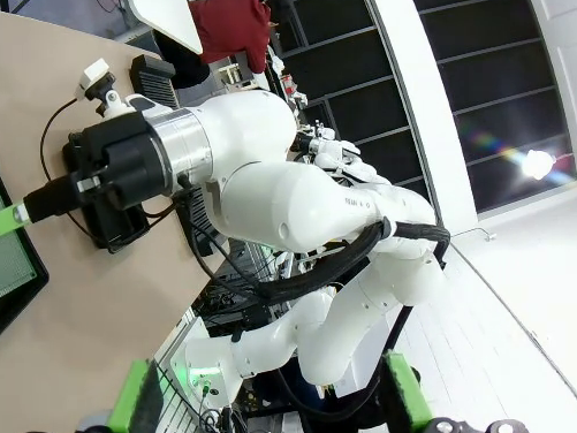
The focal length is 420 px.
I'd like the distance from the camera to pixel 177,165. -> Roughly 409 mm from the viewpoint.
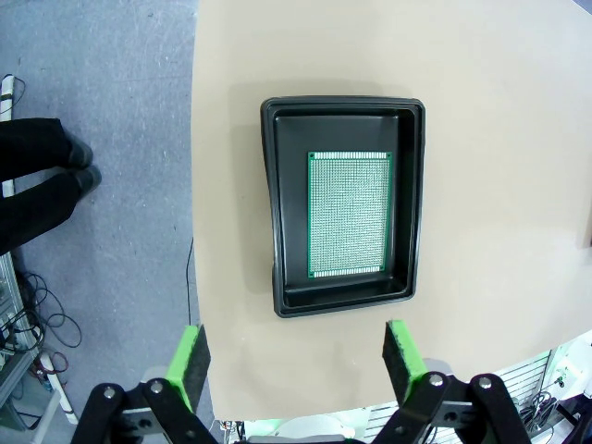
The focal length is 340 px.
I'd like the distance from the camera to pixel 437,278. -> Roughly 352 mm from the viewpoint.
